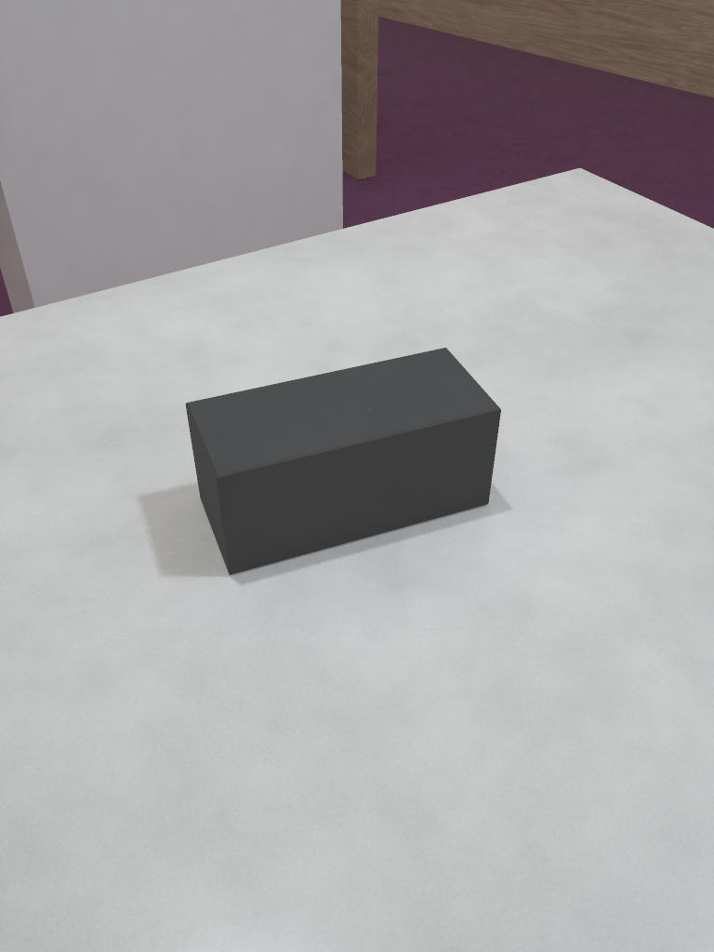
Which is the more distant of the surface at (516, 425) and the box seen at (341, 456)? the surface at (516, 425)
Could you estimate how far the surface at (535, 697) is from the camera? 26.8 cm
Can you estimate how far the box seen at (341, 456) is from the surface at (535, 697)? 10.1 cm
